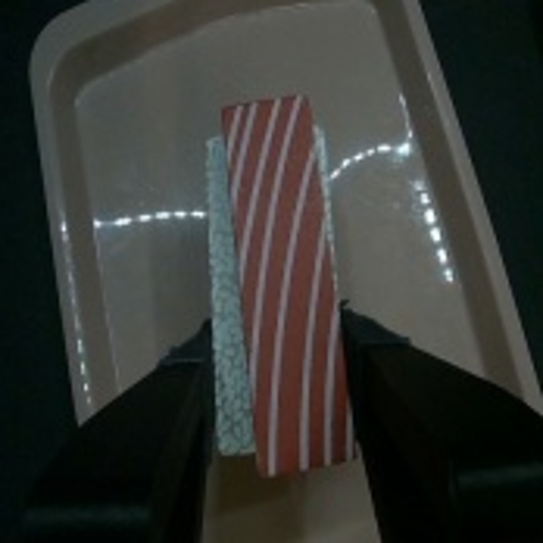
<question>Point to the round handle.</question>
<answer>No round handle in view, so I can't say.</answer>
<question>Where in the image do you see the pink tray, and how far from the camera (in cm)?</question>
<answer><110, 141>, 19 centimetres</answer>
